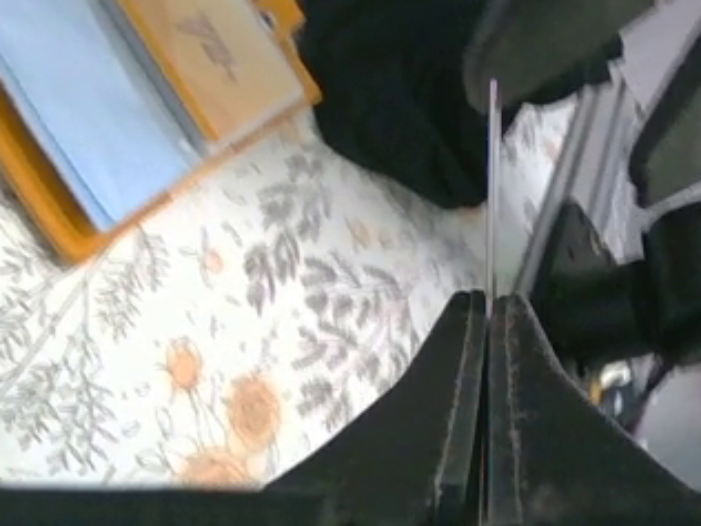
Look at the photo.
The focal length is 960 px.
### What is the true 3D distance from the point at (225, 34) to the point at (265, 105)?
3.5 cm.

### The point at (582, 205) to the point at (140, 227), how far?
38.3 cm.

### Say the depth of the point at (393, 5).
50.2 cm.

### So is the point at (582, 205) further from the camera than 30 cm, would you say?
Yes.

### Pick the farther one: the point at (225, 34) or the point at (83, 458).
The point at (225, 34).

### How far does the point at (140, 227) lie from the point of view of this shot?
38.8 cm.

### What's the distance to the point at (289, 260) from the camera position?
44.4 cm.

